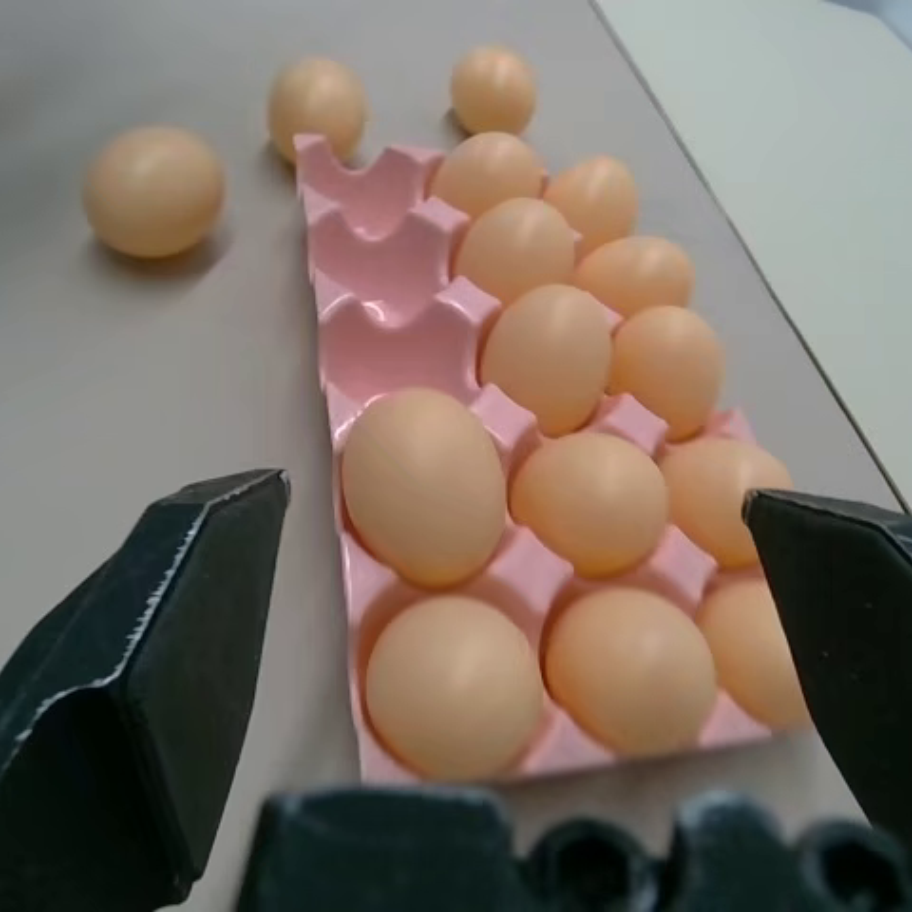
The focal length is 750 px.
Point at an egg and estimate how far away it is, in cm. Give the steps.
Position in the image: (420, 474)
Edge pixels: (422, 390), (422, 584)
Size in pixels = 584 - 390 = 194 px
True size ~ 4.6 cm
Depth = focal length * true size / size in pixels = 750 * 4.6 / 194 = 17.8 cm
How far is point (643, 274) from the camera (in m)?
0.262
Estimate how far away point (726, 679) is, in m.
0.187
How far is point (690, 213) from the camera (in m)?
0.380
